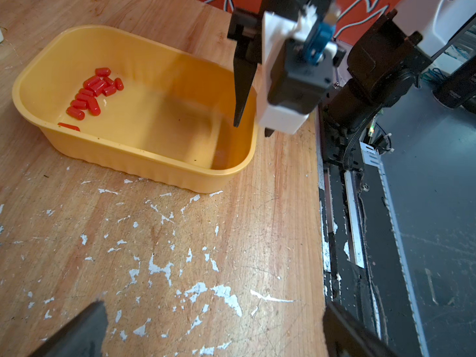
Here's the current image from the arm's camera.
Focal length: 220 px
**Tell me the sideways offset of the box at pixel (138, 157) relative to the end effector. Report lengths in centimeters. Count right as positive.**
-7.3

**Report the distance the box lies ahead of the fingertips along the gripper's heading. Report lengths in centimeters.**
14.6

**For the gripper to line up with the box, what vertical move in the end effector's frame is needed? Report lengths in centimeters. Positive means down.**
-1.3

